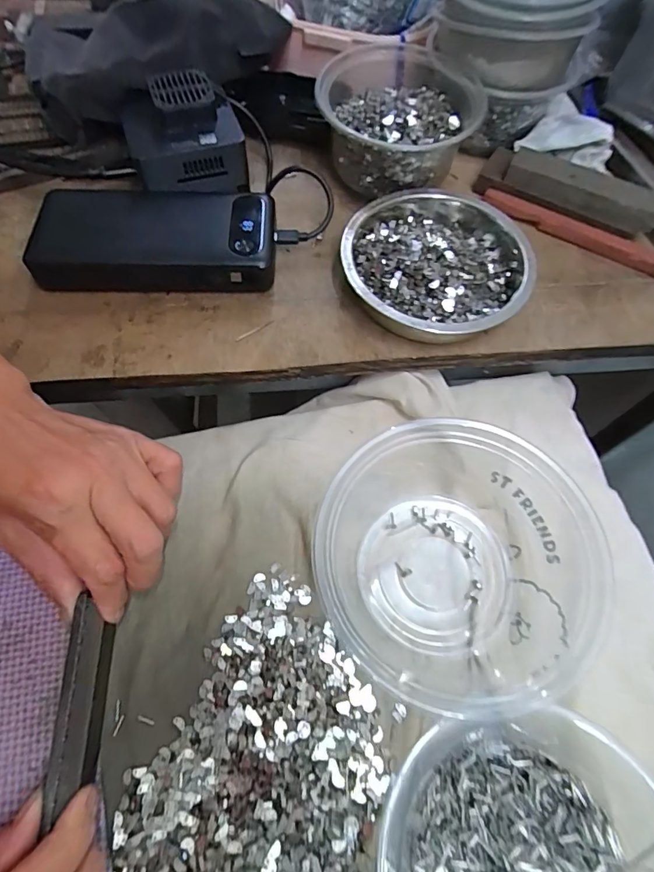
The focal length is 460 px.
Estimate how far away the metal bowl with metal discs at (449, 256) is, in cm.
31.0
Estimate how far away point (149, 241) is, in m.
0.304
